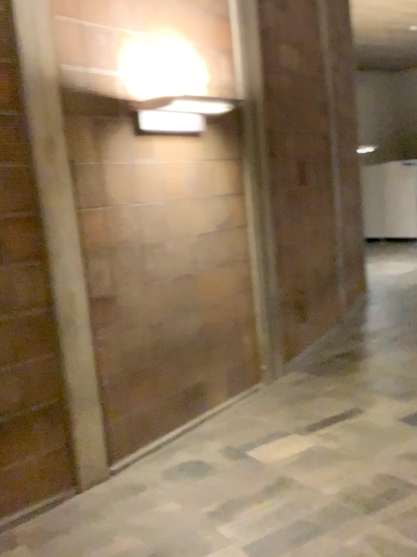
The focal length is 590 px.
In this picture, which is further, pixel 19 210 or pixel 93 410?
pixel 93 410

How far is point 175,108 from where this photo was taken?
3656mm

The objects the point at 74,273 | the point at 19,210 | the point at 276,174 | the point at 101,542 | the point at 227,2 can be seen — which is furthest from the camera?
the point at 276,174

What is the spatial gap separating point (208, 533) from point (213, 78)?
3.08m

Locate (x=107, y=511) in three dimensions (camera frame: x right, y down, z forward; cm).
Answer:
(-52, 120, 301)

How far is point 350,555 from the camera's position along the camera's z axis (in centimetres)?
248

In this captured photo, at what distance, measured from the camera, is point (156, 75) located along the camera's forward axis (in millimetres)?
3770

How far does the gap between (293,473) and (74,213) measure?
6.13 ft

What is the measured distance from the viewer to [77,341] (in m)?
3.25

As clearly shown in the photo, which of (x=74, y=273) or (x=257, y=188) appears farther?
(x=257, y=188)

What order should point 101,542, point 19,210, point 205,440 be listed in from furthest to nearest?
point 205,440 → point 19,210 → point 101,542

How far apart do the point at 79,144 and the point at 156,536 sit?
207cm

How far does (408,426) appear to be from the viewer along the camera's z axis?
3731mm

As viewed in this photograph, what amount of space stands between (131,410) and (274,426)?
97cm

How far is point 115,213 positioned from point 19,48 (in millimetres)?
1018

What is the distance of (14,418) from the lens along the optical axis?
3.01 metres

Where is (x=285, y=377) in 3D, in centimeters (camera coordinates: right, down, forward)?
(63, 81, 487)

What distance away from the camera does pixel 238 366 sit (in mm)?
4530

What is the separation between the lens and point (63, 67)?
10.4 feet

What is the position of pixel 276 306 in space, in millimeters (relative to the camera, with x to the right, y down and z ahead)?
(569, 231, 4929)

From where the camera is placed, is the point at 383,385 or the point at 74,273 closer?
the point at 74,273

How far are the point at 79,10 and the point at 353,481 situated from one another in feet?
9.68

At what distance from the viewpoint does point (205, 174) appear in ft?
13.8
